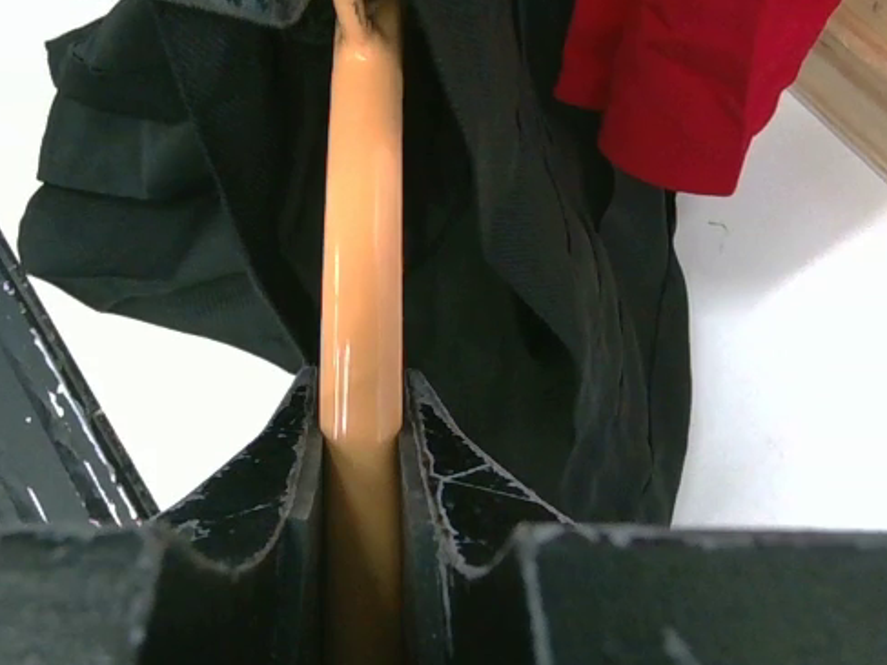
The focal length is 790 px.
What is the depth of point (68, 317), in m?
0.418
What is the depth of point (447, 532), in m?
0.074
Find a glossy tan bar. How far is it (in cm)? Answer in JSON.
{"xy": [361, 246], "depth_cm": 11.6}
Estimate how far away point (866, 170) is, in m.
0.399
